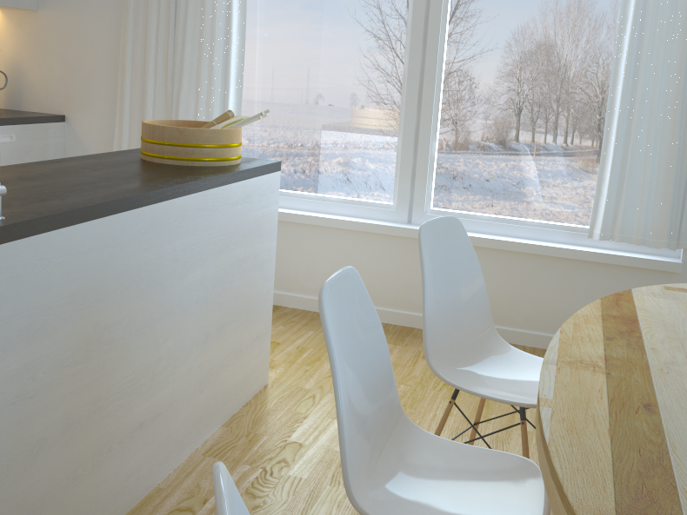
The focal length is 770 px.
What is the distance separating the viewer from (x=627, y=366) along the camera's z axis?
1.73 meters

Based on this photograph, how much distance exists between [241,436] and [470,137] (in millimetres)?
1972

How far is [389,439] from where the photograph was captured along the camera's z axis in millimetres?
1828

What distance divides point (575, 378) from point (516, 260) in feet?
7.70

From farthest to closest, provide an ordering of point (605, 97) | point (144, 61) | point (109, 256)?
point (144, 61), point (605, 97), point (109, 256)

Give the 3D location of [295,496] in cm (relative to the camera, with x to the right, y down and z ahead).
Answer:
(-15, 74, 250)

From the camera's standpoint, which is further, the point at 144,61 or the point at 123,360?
the point at 144,61

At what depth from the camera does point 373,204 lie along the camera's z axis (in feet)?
13.7

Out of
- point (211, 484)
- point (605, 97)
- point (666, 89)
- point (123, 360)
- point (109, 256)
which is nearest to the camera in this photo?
point (109, 256)

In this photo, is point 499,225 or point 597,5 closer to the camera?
point 597,5

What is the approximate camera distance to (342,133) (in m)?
4.17

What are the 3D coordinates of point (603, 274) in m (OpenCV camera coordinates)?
(1.29, 0.08, 3.82)

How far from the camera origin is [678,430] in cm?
142

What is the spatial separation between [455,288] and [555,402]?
0.97 m

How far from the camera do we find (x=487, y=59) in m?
3.86

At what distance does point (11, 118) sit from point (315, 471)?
2.69 m

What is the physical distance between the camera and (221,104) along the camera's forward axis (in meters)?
4.20

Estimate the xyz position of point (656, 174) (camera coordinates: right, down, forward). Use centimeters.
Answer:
(146, -38, 355)

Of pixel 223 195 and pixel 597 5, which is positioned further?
pixel 597 5

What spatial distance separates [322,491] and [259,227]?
39.5 inches

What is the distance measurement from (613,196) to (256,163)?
1761mm

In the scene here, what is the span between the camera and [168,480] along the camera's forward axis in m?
2.54

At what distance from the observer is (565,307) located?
154 inches
